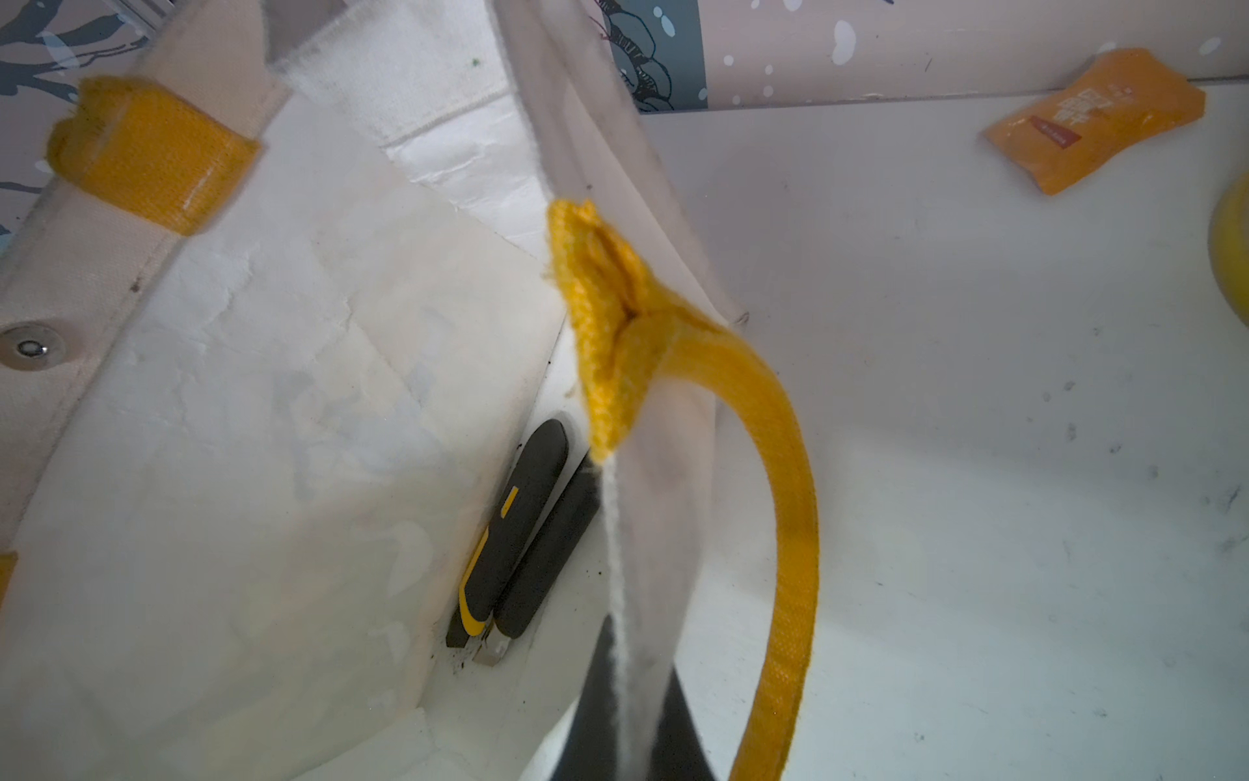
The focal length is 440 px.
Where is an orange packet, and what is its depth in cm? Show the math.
Pixel: (1129, 99)
Edge pixels: (1077, 80), (1115, 153)
Apparent size = sqrt((1115 - 1077)^2 + (153 - 80)^2) = 82 px
Real size ≈ 5.3 cm
Distance from the camera = focal length * real size / apparent size = 440 * 5.3 / 82 = 28.4 cm
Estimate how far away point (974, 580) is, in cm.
22.5
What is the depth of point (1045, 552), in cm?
22.0
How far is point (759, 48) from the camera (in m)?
0.381
